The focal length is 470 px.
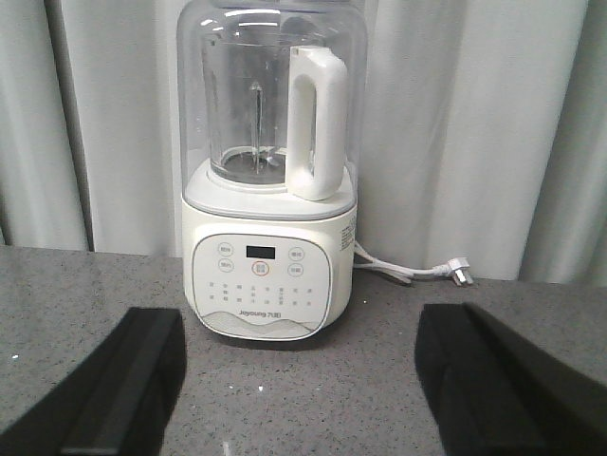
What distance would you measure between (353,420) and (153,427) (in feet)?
1.352

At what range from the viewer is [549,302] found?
2.100 feet

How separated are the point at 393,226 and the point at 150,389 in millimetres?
607

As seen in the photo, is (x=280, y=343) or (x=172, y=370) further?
(x=280, y=343)

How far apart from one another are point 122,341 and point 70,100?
0.636 m

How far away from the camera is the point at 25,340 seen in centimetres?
53.8

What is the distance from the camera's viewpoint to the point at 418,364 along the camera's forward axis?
0.107m

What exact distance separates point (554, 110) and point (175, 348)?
2.019 feet

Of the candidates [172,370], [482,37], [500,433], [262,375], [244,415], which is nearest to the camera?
[500,433]

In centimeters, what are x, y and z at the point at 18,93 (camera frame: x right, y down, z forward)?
(-37.1, -15.4, 61.6)

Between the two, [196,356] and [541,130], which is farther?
[541,130]

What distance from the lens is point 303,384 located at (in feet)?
1.620

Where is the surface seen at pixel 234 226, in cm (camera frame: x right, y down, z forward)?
(-6.9, 1.5, 47.0)

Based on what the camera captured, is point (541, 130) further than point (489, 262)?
No

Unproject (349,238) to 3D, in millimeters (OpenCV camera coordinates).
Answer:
(51, 30, 516)

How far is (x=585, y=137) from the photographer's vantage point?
0.614 metres

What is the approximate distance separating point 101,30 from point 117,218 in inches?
10.13

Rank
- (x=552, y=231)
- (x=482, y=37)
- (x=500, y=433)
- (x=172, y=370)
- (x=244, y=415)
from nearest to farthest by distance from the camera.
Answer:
(x=500, y=433) < (x=172, y=370) < (x=244, y=415) < (x=482, y=37) < (x=552, y=231)

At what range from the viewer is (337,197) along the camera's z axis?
50.0 cm

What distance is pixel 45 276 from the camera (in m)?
0.653

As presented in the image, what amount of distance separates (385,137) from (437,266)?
20.2cm

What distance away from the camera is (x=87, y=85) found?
60.3 cm

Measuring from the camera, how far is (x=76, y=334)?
550mm
